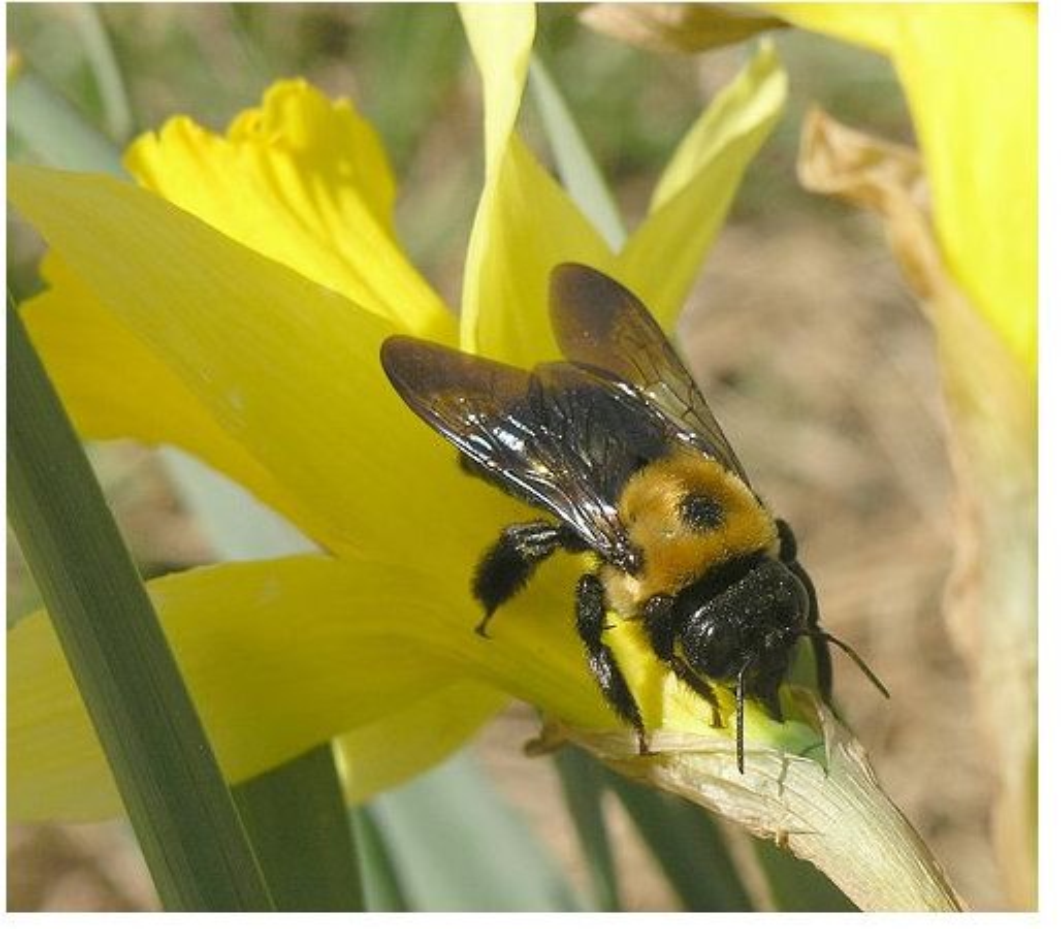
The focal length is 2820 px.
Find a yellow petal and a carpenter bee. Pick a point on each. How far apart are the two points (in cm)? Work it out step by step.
Yellow petal: pixel (261, 358), depth: about 11.7 cm
Carpenter bee: pixel (626, 500), depth: about 12.4 cm
Gap across the image: about 1.7 cm
Depth gap = 12.4 - 11.7 = 0.7 cm
Distance = sqrt(gap across the image^2 + depth gap^2) = sqrt(1.7^2 + 0.7^2) = 1.8 cm
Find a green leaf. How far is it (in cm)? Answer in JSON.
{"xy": [120, 657], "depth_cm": 9.8}
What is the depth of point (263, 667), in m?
0.123
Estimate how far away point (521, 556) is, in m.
0.124
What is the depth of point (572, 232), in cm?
12.8
